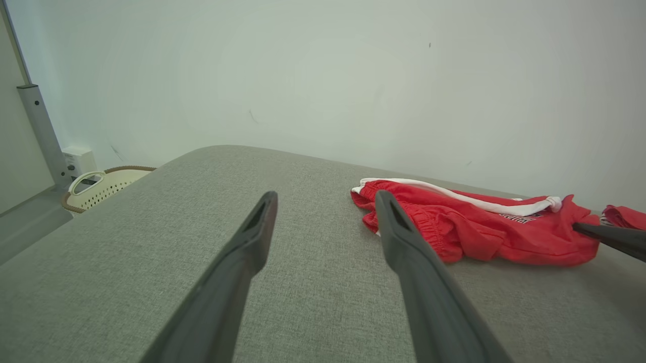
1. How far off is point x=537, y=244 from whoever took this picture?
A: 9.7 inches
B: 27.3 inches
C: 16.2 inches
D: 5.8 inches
A
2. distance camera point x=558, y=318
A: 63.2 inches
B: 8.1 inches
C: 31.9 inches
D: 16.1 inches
B
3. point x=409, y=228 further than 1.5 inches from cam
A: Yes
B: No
A
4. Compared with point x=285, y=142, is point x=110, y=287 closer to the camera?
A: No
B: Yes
B
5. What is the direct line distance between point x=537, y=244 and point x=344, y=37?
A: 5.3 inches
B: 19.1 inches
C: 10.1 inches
B
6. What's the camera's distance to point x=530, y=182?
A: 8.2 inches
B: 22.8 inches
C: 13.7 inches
B
